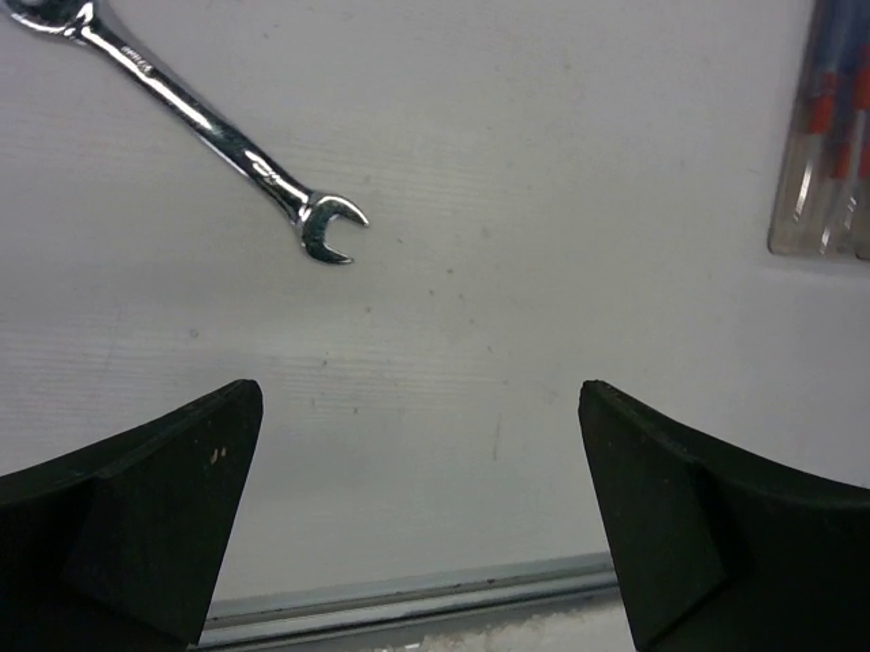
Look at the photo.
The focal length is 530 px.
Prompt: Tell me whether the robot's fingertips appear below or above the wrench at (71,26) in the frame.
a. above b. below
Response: b

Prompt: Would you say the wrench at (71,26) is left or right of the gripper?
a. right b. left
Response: b

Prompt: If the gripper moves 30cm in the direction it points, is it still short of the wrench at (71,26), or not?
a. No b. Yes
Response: a

